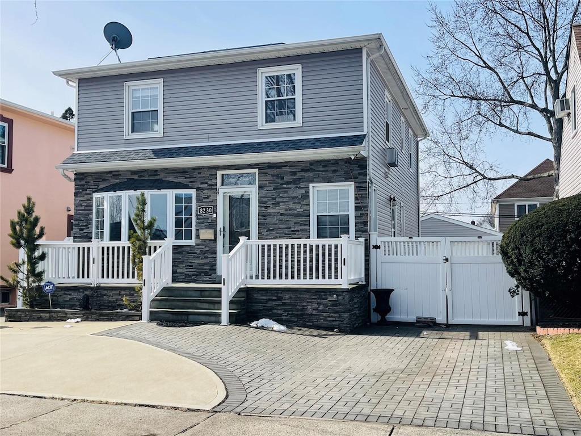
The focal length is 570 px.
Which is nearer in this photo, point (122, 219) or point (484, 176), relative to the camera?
point (122, 219)

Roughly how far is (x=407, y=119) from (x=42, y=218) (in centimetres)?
1308

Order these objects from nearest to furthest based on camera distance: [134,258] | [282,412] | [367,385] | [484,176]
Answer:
[282,412] → [367,385] → [134,258] → [484,176]

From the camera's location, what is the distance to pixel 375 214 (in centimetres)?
1284

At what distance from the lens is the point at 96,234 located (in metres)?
14.1

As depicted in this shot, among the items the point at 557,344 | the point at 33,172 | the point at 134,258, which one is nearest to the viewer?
the point at 557,344

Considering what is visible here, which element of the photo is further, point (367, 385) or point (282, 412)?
point (367, 385)

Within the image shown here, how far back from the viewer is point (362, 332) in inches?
416

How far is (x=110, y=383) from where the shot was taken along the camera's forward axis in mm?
6598

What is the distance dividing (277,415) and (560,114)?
13.2m

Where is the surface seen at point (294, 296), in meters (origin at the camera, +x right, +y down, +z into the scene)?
(0.07, 1.52, 10.95)

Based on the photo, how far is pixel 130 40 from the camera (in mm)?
15812

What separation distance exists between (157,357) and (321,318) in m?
3.73

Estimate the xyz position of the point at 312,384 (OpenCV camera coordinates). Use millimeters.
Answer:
(257, 1908, 6492)

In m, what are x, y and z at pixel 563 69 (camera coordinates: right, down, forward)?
(10.38, -5.65, 21.58)

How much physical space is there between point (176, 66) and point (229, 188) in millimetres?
3418

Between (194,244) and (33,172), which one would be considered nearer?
(194,244)

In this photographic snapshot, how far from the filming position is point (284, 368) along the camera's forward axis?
7.34m

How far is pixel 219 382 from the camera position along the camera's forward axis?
6547 millimetres

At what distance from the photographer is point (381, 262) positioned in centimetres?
1199

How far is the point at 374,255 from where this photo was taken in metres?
12.0

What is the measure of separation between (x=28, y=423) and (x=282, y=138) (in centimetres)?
904

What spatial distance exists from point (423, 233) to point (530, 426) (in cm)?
2938
